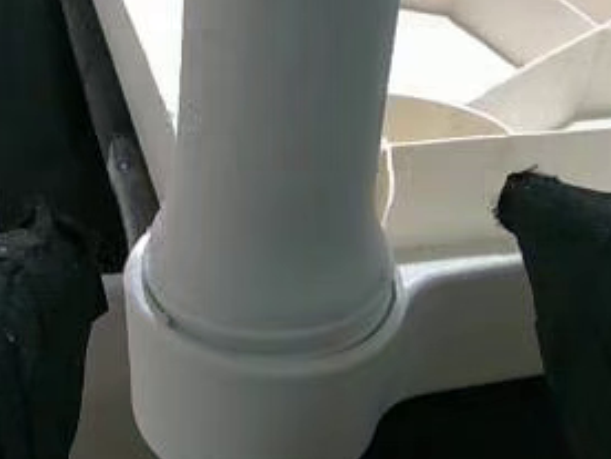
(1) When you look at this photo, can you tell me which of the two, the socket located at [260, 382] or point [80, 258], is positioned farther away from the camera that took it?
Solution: socket located at [260, 382]
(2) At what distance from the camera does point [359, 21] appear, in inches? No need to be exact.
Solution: 5
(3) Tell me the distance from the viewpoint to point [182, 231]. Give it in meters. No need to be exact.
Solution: 0.15
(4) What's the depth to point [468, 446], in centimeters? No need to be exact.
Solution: 19
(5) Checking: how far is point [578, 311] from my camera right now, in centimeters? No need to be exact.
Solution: 9
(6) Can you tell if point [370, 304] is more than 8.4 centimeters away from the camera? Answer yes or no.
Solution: yes
